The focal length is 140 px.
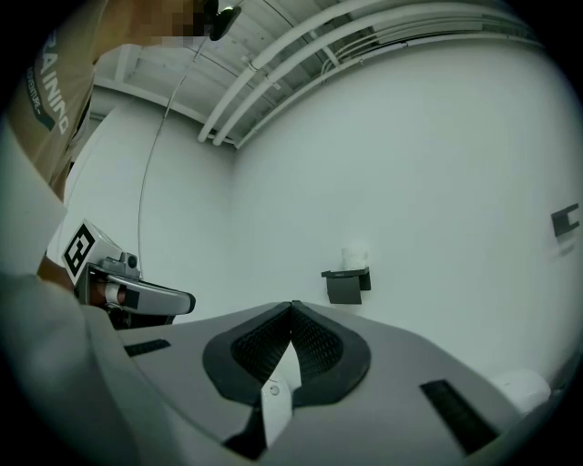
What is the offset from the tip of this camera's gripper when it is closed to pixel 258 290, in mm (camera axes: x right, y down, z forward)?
(-228, 350, 787)

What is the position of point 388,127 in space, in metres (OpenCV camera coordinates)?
(0.474, -0.516, 0.498)

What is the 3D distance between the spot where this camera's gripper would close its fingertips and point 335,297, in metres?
0.46

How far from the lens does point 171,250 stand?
0.85m

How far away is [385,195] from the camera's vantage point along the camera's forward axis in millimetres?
500

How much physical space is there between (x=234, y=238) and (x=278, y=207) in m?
0.57

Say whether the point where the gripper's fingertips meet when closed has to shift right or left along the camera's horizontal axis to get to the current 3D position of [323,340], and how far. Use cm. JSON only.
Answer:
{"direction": "right", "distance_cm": 2.5}

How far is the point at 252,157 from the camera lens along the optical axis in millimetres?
1242

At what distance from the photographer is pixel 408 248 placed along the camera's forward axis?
424 millimetres

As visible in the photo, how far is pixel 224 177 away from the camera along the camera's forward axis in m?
1.38

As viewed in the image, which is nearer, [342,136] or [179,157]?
[342,136]

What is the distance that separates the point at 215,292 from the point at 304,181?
1.11 m

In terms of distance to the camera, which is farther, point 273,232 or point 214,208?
point 214,208

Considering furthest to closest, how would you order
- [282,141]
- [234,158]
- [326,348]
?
1. [234,158]
2. [282,141]
3. [326,348]

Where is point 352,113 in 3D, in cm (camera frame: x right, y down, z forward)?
(36.1, -71.0, 62.8)

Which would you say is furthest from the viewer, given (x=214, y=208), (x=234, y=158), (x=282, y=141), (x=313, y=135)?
(x=234, y=158)

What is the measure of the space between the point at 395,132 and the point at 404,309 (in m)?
0.78

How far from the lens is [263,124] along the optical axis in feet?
3.76

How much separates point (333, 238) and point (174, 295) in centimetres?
60.3

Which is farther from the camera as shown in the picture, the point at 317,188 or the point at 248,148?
the point at 248,148

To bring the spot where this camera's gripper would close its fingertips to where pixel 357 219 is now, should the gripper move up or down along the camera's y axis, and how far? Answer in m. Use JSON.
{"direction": "up", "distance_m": 0.108}

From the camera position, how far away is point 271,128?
3.744 ft

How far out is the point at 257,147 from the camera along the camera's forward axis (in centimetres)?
122.1

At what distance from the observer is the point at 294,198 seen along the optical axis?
81.0cm

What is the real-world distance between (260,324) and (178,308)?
0.418 feet

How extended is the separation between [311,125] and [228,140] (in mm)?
1039

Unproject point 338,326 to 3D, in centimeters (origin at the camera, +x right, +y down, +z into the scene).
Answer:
(2.6, 5.3, 6.7)
